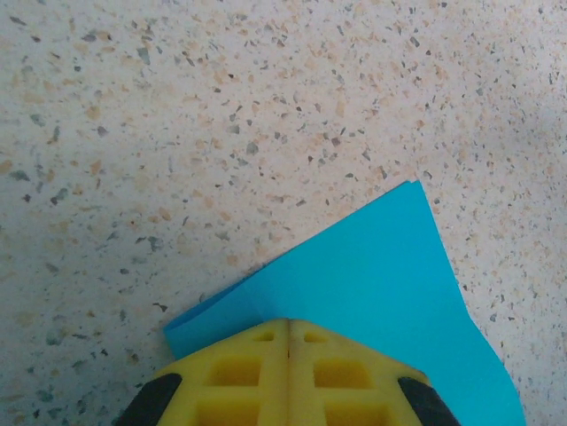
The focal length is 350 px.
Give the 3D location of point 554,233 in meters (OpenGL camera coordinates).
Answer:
(0.131, -0.010, -0.165)

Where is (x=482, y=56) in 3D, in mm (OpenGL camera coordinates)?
(88, 69, -152)

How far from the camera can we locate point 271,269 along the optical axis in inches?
3.80

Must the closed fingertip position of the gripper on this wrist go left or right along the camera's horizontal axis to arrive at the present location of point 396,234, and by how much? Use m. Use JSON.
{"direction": "right", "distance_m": 0.038}

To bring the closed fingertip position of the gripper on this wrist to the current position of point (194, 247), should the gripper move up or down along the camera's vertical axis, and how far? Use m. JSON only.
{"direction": "up", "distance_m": 0.025}

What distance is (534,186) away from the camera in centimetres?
16.1

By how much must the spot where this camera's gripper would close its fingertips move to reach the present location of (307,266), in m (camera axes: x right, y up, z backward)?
(0.006, 0.018, -0.009)

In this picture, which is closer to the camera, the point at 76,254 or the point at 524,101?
the point at 76,254

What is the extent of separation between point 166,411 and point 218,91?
0.250 ft

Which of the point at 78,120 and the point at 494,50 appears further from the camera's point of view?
the point at 494,50

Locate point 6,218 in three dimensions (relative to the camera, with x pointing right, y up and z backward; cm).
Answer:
(-5.8, -0.1, -7.1)

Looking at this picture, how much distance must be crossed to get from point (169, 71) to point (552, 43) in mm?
202

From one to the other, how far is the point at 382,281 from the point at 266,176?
0.053 meters

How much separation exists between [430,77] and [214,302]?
0.381ft

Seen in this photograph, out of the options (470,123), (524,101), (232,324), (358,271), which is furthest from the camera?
(524,101)

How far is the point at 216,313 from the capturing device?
0.290ft

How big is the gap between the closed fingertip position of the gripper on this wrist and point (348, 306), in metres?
0.025

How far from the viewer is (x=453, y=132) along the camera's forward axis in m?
0.138

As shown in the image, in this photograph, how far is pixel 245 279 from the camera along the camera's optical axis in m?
0.093

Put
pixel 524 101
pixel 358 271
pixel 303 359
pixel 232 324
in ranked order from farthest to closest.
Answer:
1. pixel 524 101
2. pixel 358 271
3. pixel 232 324
4. pixel 303 359

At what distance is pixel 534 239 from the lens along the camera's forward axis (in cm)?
15.7

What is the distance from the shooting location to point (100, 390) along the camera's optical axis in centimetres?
7.6

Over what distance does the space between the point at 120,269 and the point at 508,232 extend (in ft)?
0.500

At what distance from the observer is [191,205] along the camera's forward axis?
3.48 inches

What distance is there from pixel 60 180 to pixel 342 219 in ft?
0.251

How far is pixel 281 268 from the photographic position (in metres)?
0.098
